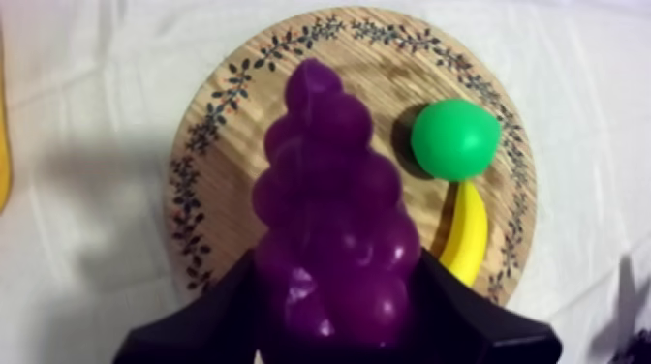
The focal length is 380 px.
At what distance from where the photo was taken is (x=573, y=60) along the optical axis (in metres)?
0.366

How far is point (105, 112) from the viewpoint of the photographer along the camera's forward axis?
25.5 centimetres

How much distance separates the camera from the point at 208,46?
0.900ft

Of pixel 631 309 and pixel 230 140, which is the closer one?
pixel 230 140

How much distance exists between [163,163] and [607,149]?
1.626 feet

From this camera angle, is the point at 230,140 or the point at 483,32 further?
the point at 483,32

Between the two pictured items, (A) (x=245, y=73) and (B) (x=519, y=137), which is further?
(B) (x=519, y=137)

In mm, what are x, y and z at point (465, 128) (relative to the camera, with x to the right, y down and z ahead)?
(101, -41, 255)

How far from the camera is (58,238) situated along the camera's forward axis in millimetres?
243

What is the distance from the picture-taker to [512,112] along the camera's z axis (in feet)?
1.055

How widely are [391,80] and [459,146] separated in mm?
87

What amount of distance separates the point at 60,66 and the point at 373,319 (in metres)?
0.310

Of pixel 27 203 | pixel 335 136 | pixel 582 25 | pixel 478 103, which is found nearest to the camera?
pixel 335 136

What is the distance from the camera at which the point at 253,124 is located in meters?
0.274

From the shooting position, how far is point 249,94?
0.272 meters

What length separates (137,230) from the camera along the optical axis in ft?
0.852

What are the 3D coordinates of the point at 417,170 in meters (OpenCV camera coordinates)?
(0.077, -0.012, 0.308)

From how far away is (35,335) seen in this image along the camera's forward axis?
0.232 meters

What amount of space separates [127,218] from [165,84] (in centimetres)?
10.8

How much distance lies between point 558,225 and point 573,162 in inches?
2.96

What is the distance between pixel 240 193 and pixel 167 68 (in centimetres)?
11.6

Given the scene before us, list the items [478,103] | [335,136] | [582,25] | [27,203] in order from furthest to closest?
[582,25], [478,103], [27,203], [335,136]

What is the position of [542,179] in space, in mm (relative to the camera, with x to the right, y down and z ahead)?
(227, -6, 344)
